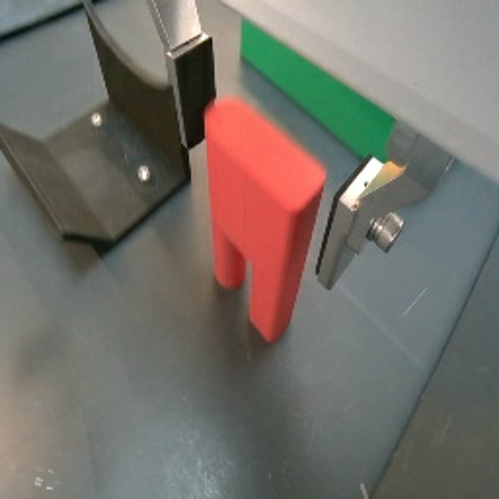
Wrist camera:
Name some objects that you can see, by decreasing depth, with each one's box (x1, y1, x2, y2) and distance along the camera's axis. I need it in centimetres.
green block: [242, 19, 394, 162], 27.3 cm
black metal bracket: [0, 2, 191, 244], 25.6 cm
red plastic block: [205, 99, 326, 341], 12.8 cm

